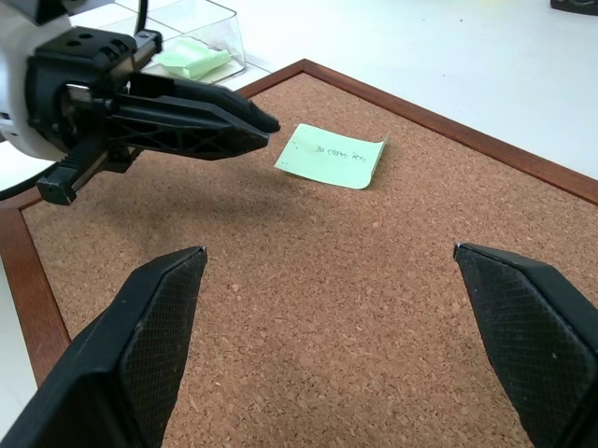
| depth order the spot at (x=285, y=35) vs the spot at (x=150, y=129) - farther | spot at (x=285, y=35) |
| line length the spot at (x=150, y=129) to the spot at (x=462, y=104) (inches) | 10 |
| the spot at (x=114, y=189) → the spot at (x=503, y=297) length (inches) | 10 |
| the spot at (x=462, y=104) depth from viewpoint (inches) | 12 |
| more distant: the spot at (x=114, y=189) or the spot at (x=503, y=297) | spot at (x=114, y=189) |
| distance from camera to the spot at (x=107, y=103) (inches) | 6 |
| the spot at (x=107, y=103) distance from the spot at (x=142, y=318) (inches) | 5 |
